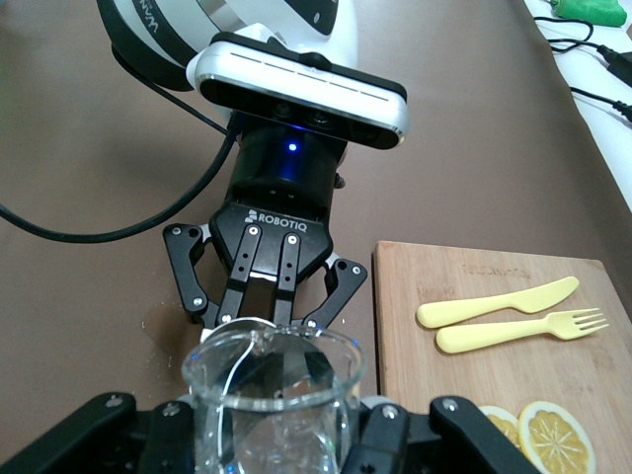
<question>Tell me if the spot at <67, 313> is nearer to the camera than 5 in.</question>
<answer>No</answer>
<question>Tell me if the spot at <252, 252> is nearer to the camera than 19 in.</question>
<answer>Yes</answer>
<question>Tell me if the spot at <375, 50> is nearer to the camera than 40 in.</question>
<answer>Yes</answer>
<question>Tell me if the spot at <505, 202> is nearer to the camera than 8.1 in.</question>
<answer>No</answer>
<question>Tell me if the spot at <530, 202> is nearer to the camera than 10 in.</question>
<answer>No</answer>
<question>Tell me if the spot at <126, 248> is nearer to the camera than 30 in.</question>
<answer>Yes</answer>
